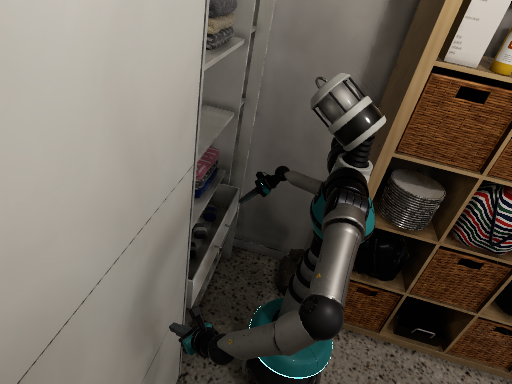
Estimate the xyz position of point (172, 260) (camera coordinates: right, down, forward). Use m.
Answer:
(-0.233, 0.191, 0.954)

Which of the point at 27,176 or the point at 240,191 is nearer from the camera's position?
the point at 27,176

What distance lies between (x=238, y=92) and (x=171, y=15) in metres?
0.979

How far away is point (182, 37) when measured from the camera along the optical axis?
0.627 metres

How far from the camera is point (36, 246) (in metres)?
0.392

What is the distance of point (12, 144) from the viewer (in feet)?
1.057

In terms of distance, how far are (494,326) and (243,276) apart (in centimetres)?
142.6

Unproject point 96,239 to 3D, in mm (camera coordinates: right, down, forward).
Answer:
(-243, 72, 519)

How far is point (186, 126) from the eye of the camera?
0.775 meters

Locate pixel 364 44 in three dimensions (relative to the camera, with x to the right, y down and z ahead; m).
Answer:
(0.483, -0.656, 1.518)

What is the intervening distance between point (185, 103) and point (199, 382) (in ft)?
4.519

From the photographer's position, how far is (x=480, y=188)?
1432 millimetres

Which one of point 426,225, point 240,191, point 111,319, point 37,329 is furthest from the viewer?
point 240,191

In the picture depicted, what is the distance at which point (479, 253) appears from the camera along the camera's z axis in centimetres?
149.0

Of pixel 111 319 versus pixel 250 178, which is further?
pixel 250 178

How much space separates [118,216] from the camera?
569mm

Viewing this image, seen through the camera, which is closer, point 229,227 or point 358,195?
point 358,195

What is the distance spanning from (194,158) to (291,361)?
0.915 meters

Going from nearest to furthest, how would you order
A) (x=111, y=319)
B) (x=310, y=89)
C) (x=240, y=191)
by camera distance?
1. (x=111, y=319)
2. (x=310, y=89)
3. (x=240, y=191)

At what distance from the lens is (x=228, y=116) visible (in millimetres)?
1530

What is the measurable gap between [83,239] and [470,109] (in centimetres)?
129.0

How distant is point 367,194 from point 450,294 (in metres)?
1.169

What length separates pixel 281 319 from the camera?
2.280 ft
